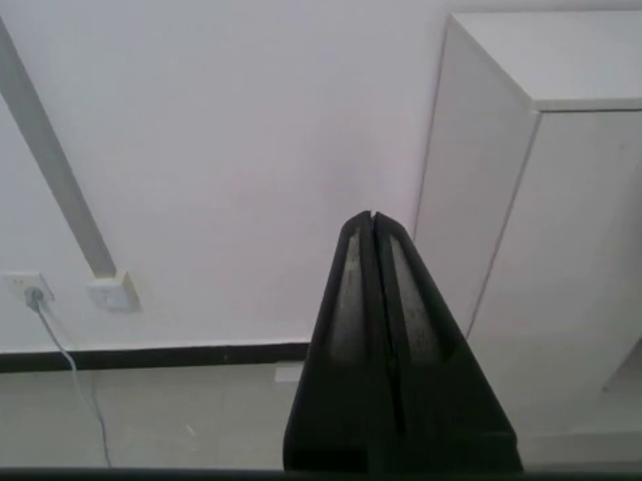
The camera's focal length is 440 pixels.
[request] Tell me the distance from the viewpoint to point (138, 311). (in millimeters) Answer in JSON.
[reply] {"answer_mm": 1064}
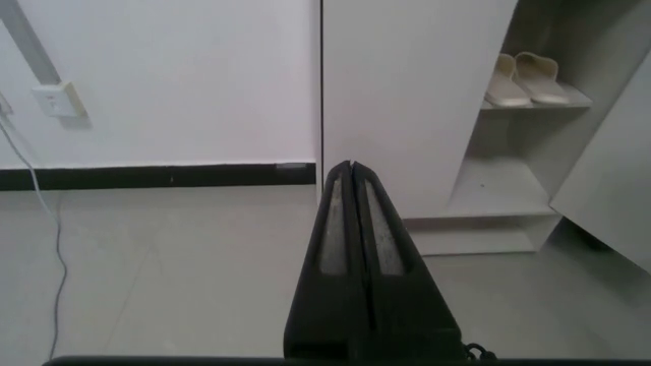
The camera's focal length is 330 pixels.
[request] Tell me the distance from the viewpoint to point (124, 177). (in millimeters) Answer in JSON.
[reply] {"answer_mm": 1039}
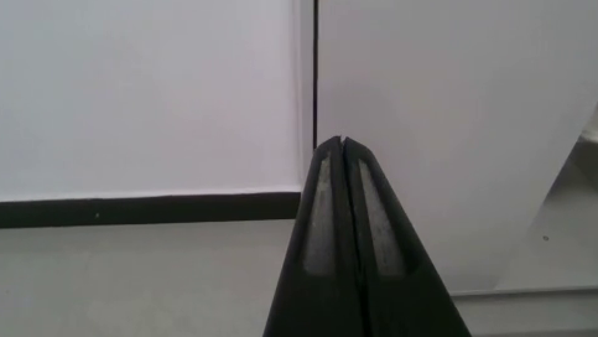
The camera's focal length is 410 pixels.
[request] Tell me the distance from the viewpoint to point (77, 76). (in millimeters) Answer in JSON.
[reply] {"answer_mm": 702}
